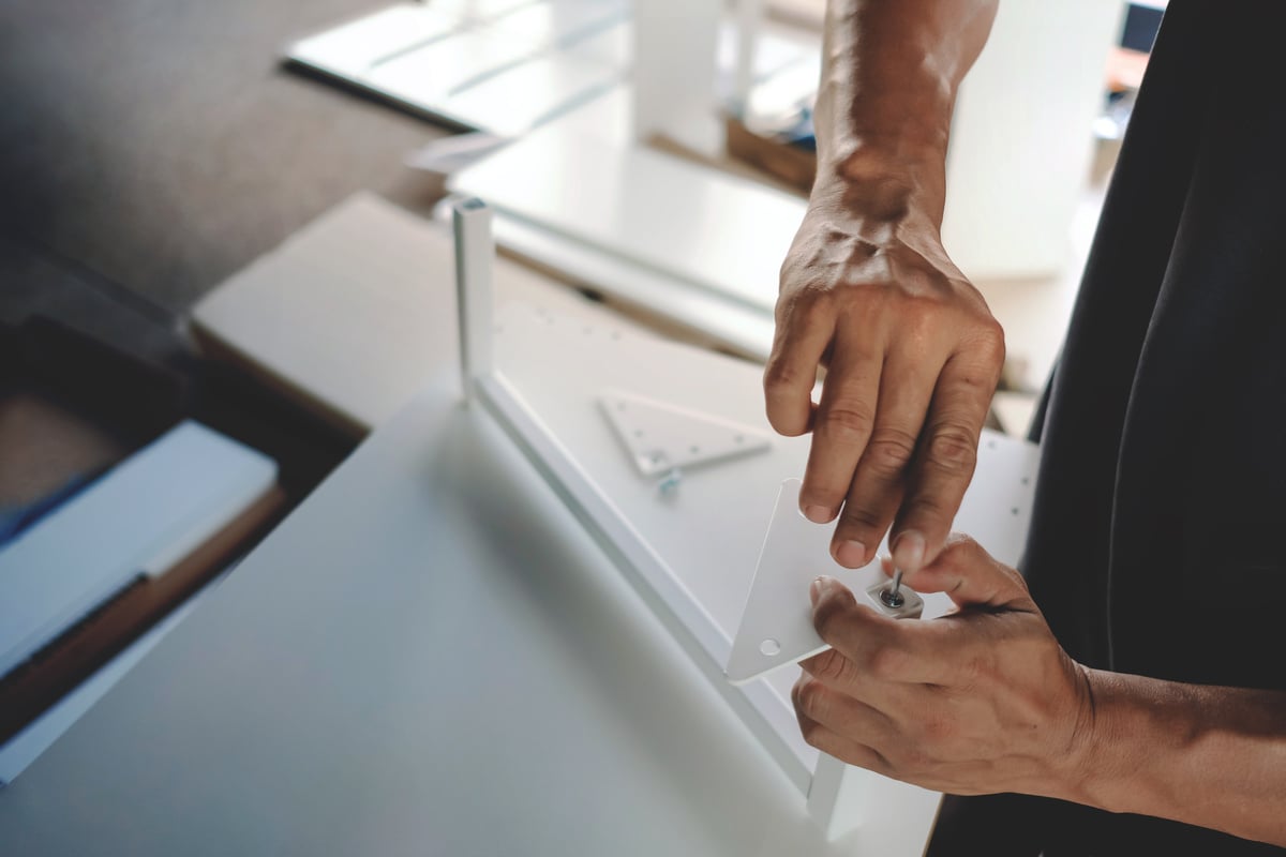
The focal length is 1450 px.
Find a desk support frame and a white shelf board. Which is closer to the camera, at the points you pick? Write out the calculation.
Desk support frame: pixel (628, 549), depth ≈ 66.5 cm
White shelf board: pixel (644, 210), depth ≈ 121.5 cm
Depths: 66.5 < 121.5
Answer: desk support frame
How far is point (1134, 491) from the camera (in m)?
0.568
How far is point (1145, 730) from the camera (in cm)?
50.0
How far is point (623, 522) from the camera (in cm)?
68.2
